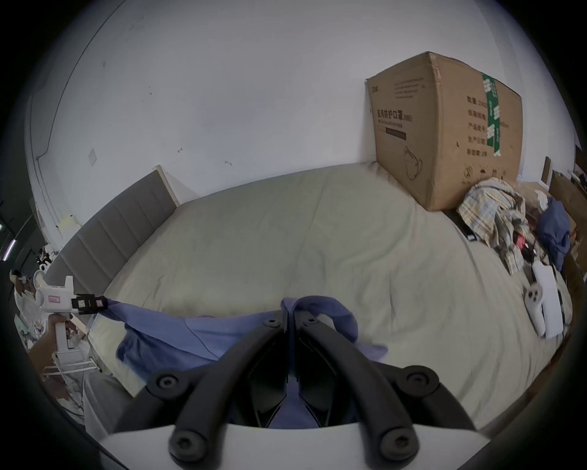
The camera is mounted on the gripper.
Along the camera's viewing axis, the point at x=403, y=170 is 59.8 cm out.
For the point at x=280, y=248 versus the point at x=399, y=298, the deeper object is the point at x=280, y=248.
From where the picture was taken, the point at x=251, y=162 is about 102.5 cm away.
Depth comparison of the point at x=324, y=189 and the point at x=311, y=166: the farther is the point at x=311, y=166.
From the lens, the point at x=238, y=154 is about 99.3 cm away.
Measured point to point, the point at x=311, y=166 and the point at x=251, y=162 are 38.0 cm apart.
